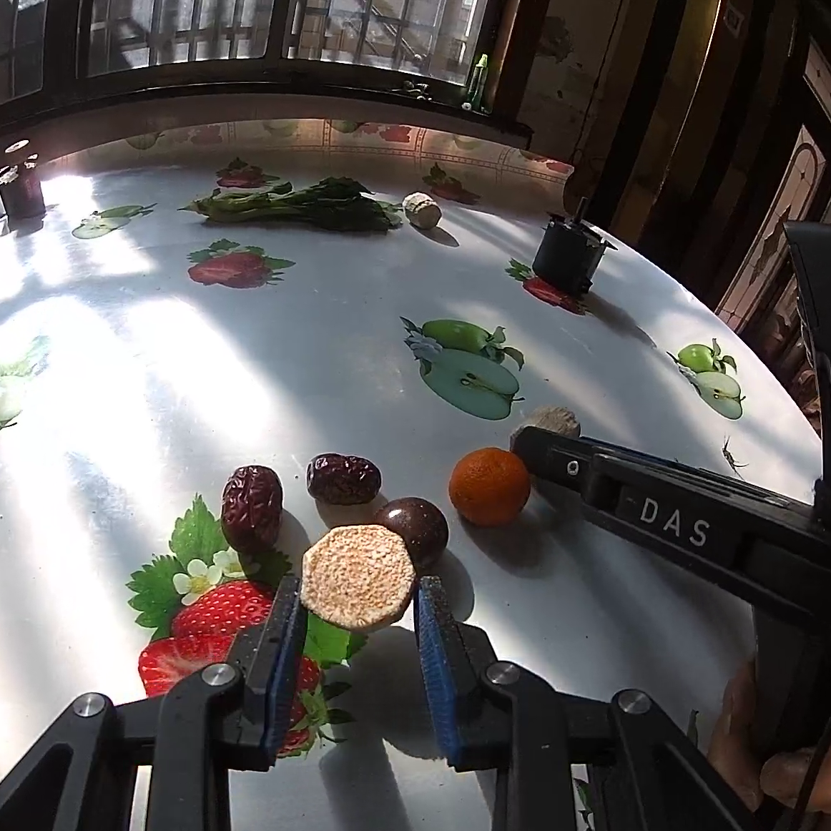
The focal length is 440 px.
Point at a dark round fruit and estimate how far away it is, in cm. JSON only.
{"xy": [415, 525], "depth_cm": 14.7}
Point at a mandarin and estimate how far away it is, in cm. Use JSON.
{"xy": [489, 488], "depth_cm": 15.7}
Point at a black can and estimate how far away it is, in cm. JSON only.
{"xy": [567, 254], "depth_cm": 32.3}
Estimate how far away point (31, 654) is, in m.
0.110
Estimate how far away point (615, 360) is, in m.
0.284
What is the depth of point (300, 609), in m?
0.107
